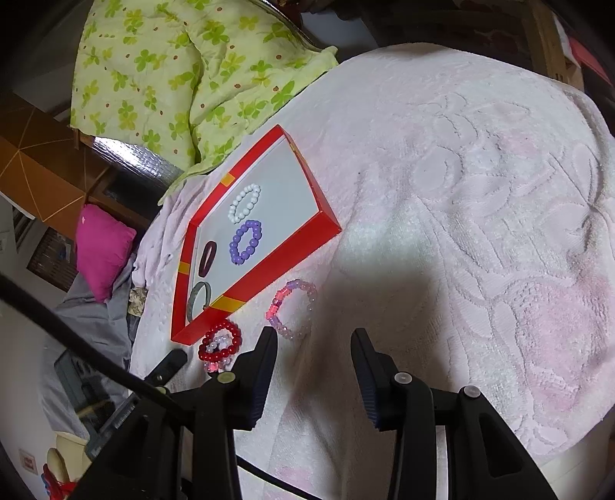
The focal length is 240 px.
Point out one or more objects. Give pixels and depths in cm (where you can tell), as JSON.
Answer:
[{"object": "red tray", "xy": [269, 265], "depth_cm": 20.6}, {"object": "magenta cushion", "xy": [101, 250]}, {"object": "purple bead bracelet", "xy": [246, 240]}, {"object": "red bead bracelet", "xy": [220, 342]}, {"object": "green floral quilt", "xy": [165, 81]}, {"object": "pink bead bracelet", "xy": [293, 310]}]

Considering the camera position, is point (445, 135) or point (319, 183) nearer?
point (445, 135)

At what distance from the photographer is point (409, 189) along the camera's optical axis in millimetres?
170

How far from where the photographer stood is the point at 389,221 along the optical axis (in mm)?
170

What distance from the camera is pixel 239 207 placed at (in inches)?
13.28

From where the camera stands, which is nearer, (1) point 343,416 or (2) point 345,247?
(1) point 343,416

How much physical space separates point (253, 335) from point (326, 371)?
0.091m

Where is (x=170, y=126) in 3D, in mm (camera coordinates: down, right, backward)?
(-563, -550, -671)

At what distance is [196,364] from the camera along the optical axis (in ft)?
0.892

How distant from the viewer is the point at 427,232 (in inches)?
5.78

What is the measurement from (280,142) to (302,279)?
274mm

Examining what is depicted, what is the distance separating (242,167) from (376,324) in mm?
363

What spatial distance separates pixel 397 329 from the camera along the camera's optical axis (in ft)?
0.447

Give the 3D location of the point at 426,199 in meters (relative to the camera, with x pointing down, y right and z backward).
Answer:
(-0.054, 0.086, -0.156)

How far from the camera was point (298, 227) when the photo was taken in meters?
0.233

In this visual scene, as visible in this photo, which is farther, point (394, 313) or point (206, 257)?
point (206, 257)

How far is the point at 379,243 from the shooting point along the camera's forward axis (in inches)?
6.60

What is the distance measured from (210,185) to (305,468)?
2.209 ft
